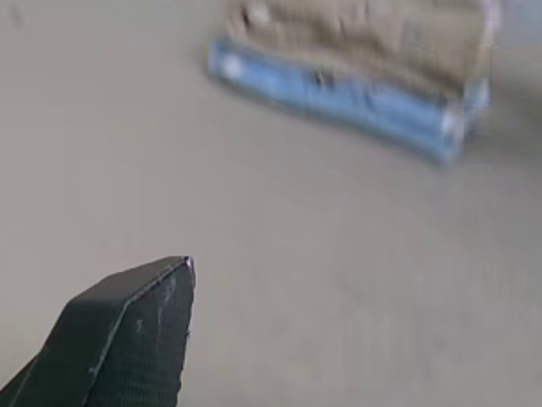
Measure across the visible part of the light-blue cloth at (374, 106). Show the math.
Physical span ~ 15.3 cm
Edges: (221, 79), (471, 124)
Span in the image = sqrt((471 - 221)**2 + (124 - 79)**2) = 254 px
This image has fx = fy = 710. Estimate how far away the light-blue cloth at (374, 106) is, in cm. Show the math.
Depth = focal length * physical span / span in the image = 710 * 15.3 / 254 = 42.8 cm
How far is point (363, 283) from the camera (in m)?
0.282
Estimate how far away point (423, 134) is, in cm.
39.0
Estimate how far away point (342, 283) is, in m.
0.280
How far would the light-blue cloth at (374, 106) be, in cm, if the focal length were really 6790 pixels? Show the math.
Depth = focal length * physical span / span in the image = 6790 * 15.3 / 254 = 409.0 cm
